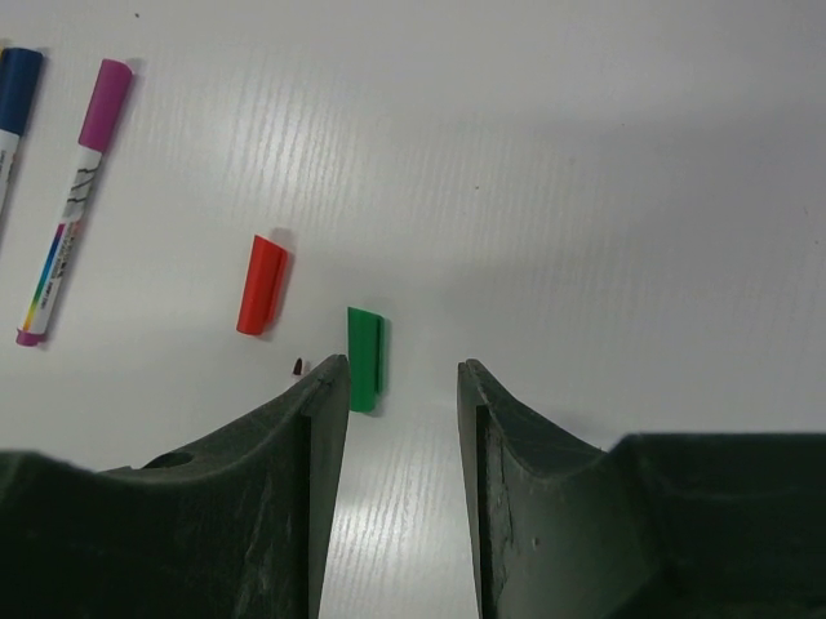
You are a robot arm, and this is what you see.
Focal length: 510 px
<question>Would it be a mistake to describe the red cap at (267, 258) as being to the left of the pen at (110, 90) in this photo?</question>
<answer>yes</answer>
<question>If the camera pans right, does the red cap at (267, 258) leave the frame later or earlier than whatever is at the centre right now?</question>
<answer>earlier</answer>
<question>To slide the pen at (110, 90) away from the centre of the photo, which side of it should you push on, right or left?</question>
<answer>right</answer>
